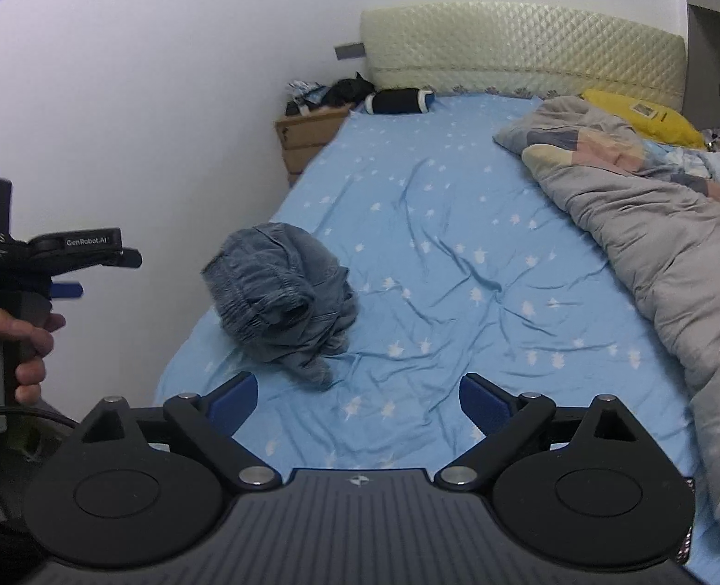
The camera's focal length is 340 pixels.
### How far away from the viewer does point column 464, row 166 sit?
955 mm.

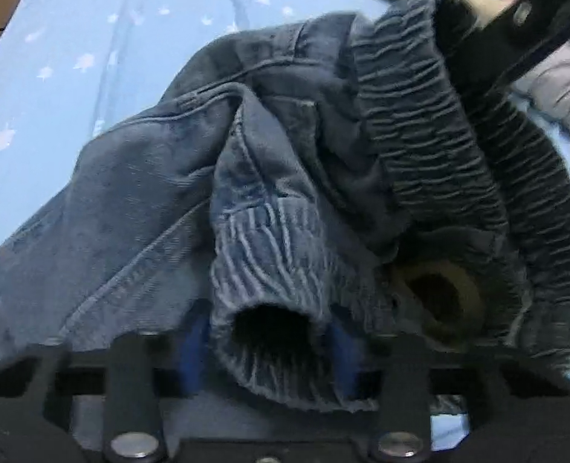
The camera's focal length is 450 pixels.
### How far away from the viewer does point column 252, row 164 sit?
147 mm.

